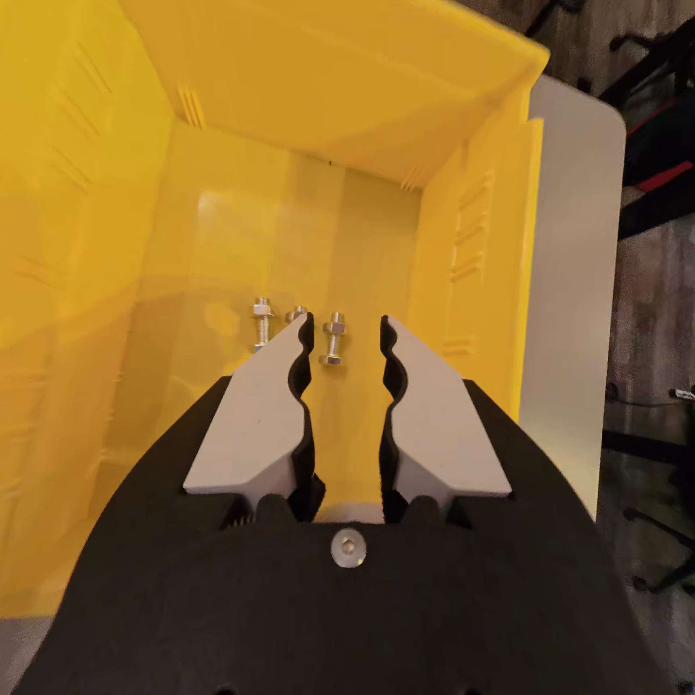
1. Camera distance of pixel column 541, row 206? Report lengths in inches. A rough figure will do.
11 inches
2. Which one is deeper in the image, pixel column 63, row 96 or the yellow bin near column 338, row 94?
the yellow bin near column 338, row 94
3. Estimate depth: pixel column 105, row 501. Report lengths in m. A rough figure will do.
0.18 metres
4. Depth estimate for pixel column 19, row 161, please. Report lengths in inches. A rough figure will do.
4 inches
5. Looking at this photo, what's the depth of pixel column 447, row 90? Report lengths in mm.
161 millimetres
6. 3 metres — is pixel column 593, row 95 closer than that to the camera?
yes
